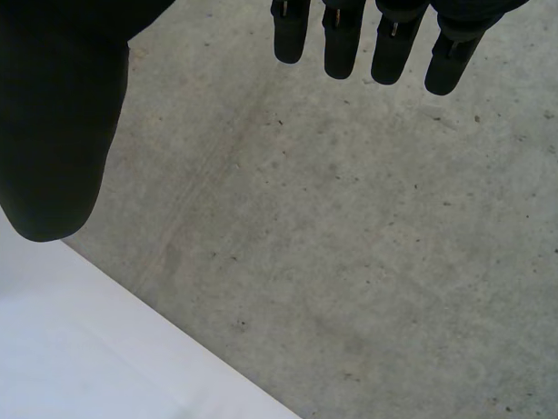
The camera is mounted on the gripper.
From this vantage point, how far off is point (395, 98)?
About 62.7 cm.

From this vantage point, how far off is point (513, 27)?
About 60.1 cm.

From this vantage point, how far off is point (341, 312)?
About 62.4 cm.

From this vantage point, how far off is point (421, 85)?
About 62.1 cm.

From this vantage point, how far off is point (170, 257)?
About 68.1 cm.

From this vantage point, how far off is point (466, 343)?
About 58.7 cm.

